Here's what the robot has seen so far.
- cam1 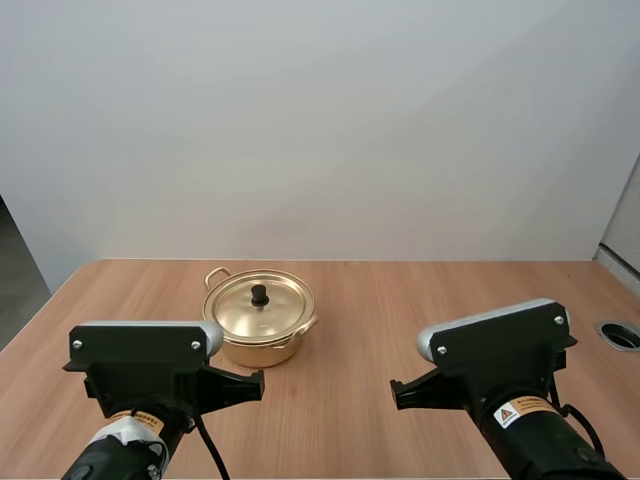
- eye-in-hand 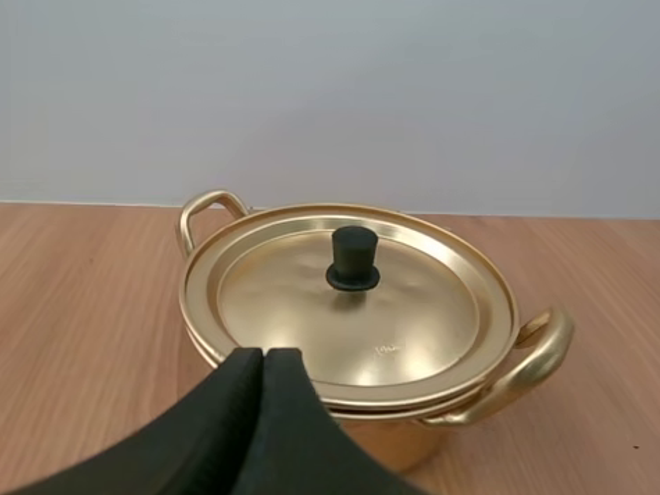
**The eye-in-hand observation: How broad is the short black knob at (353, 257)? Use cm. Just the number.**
2.0

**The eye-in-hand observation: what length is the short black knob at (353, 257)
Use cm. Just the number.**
3.3

